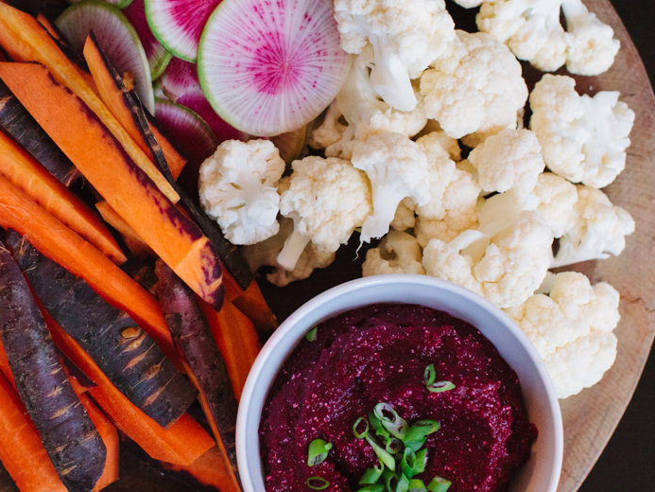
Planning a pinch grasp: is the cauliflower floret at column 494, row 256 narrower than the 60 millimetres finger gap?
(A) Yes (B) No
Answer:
A
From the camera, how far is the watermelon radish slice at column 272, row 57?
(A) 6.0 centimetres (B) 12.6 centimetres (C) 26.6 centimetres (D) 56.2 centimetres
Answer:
C
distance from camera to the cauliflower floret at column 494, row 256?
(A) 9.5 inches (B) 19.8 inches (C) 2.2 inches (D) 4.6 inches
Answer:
A
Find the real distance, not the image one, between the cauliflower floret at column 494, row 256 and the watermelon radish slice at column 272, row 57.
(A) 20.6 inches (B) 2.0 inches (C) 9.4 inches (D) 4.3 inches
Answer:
D
